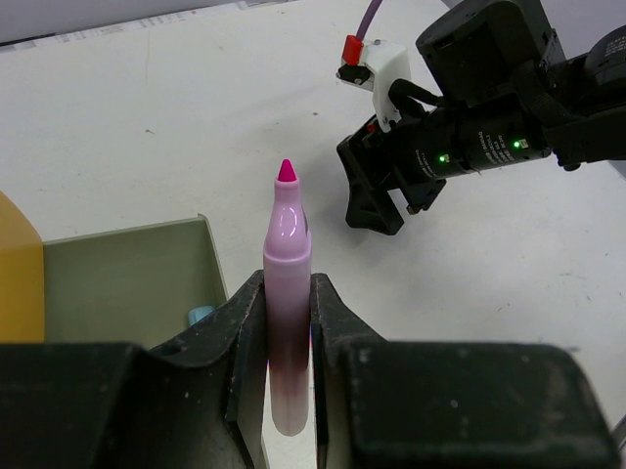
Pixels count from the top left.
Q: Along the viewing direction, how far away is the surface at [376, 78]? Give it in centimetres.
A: 30.9 cm
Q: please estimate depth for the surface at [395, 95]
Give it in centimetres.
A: 32.0 cm
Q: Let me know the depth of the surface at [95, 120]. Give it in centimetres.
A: 42.8 cm
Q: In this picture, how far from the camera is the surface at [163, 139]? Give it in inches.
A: 17.1 in
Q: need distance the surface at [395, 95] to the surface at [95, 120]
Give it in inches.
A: 13.0 in
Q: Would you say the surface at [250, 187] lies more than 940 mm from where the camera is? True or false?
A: False
